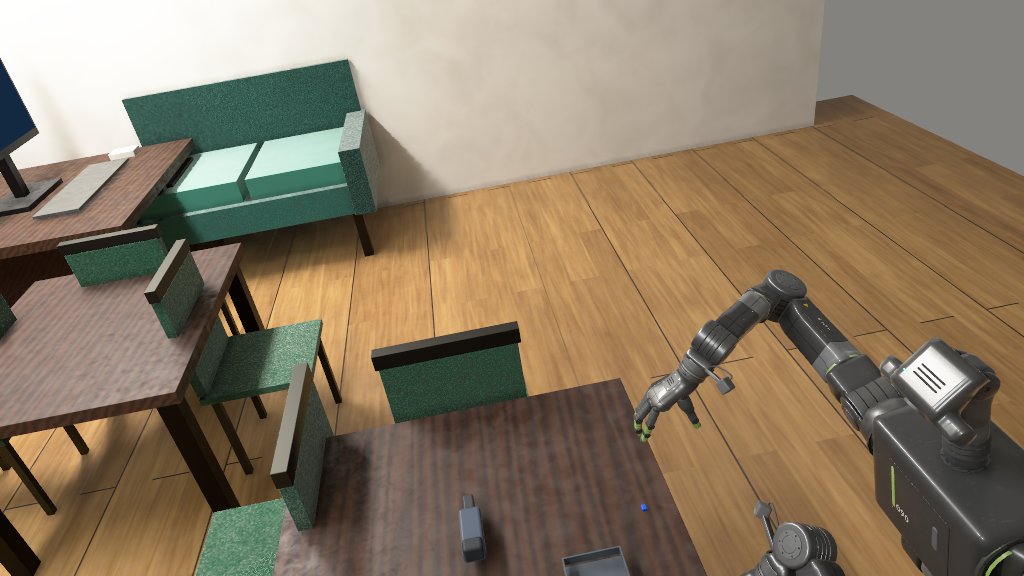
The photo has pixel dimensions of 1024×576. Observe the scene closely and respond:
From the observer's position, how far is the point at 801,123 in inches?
209.39

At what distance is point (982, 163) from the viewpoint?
4416 millimetres

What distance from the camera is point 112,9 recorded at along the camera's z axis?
428.4 centimetres

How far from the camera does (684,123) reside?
17.015 ft

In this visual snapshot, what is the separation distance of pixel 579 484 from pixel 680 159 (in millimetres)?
3908

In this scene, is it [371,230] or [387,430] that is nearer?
[387,430]

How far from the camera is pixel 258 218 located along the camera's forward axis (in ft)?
13.98

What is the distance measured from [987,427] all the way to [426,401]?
1.38 m

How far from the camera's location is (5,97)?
398.0cm

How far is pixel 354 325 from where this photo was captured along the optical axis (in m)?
3.85

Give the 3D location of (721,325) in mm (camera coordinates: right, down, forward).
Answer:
(426, 76, 1401)

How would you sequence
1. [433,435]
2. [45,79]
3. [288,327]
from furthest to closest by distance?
[45,79], [288,327], [433,435]

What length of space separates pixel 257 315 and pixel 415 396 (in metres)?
1.66

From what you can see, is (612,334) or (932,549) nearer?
(932,549)

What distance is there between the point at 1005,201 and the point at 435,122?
11.769 ft

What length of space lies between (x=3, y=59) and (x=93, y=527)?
10.562ft

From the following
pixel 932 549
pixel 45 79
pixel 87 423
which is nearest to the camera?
pixel 932 549

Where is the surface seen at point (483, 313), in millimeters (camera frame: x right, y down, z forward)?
(-155, 139, 3762)

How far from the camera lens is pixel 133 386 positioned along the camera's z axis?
2.33 metres

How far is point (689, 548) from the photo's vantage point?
4.923ft

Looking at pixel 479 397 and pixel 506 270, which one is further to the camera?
pixel 506 270

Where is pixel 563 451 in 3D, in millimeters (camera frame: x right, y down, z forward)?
(134, 426, 1797)

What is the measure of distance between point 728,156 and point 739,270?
1.62 meters
